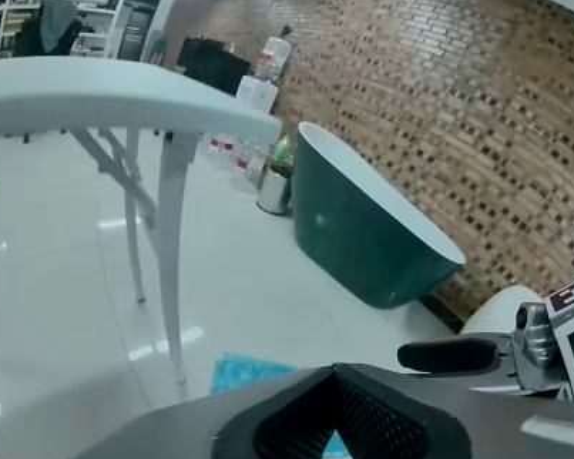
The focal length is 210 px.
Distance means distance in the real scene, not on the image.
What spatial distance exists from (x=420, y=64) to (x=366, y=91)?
0.45 m

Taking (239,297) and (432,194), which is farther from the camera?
(432,194)

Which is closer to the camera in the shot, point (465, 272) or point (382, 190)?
point (465, 272)

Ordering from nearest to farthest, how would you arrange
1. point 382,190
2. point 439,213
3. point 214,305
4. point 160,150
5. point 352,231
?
1. point 214,305
2. point 352,231
3. point 439,213
4. point 382,190
5. point 160,150

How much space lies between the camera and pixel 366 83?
1.45 meters

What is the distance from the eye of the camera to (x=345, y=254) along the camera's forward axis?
105.0cm

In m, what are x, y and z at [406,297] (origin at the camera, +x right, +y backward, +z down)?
(0.605, -0.952, 0.344)

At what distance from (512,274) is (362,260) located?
0.98 metres

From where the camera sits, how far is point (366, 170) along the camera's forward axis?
148.6 cm

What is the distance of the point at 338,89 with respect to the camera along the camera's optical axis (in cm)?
164.1

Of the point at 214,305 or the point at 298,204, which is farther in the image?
the point at 298,204

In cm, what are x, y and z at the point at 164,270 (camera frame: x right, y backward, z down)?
(-20.1, -33.2, 6.2)

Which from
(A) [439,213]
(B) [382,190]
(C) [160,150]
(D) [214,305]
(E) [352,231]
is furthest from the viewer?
(C) [160,150]

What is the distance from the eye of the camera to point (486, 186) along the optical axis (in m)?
0.94

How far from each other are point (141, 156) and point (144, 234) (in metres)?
1.03

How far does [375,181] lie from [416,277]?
82.0cm

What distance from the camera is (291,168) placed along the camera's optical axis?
157.4cm

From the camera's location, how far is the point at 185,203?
1.28 m

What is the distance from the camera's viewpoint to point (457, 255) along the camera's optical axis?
3.080ft

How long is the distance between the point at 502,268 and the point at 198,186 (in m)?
2.08

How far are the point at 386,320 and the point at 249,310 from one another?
736mm

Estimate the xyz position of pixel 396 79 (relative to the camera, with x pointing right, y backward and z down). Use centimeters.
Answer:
(74.5, -127.6, -112.1)

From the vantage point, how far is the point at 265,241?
1.26 meters
